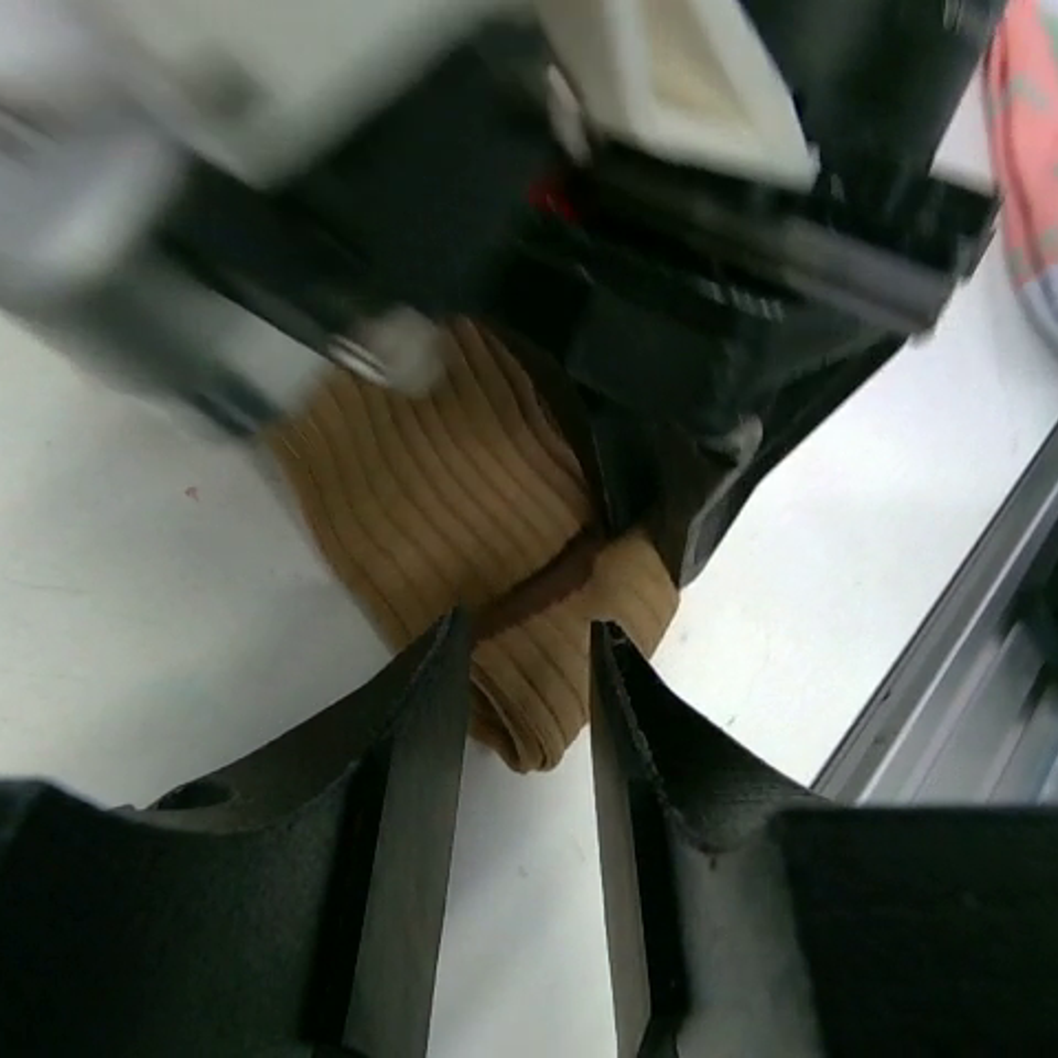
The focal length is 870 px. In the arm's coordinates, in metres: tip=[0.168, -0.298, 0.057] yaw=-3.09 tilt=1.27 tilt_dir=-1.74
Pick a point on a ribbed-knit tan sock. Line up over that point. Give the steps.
Ribbed-knit tan sock: at (448, 494)
Going straight down, the gripper lands at: (407, 671)
Offset right in the image ≈ 0.002 m
Offset up in the image ≈ 0.038 m
Image right, in the arm's axes = (cos(yaw), sin(yaw)) = (cos(-3.09), sin(-3.09)) = (-0.999, -0.052)
Image up, in the arm's axes = (-sin(yaw), cos(yaw)) = (0.052, -0.999)
Move = offset right × image right + offset up × image up = 0.002 × (-0.999, -0.052) + 0.038 × (0.052, -0.999) = (0.000, -0.038) m
Goal = tip + move = (0.168, -0.298) + (0.000, -0.038) = (0.168, -0.336) m
Length of the move = √(0.000² + (-0.038)²) = 0.038 m
Lined up before the move (within 0.02 m)? 0.038 ≥ 0.02, so no
